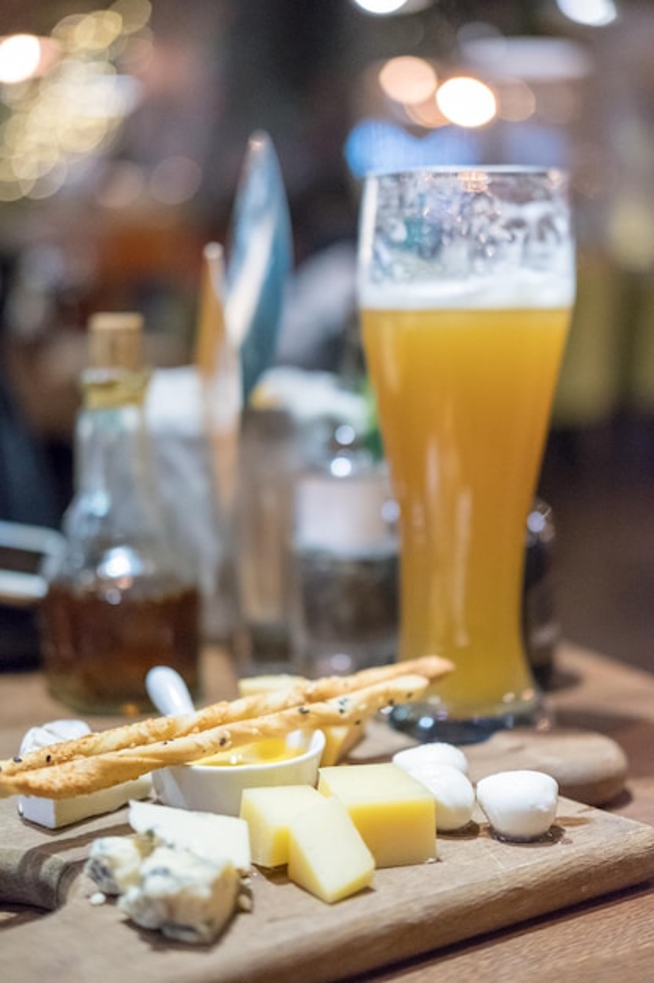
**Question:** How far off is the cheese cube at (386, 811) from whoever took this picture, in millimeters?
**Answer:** 702 mm

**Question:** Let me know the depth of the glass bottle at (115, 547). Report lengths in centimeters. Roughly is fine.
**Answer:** 93 cm

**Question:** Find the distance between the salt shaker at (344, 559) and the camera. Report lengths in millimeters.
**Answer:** 954 mm

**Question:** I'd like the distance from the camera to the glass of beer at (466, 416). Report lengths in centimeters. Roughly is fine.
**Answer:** 86 cm

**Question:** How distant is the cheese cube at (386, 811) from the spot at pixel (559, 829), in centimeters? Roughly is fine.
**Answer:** 7 cm

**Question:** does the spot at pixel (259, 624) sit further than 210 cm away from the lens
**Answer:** No

